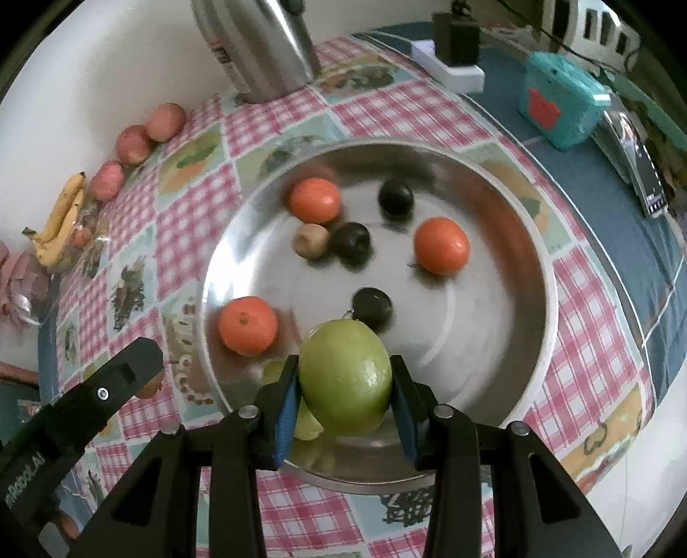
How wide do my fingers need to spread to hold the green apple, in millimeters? 36 mm
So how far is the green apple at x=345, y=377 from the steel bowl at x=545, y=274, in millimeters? 126 mm
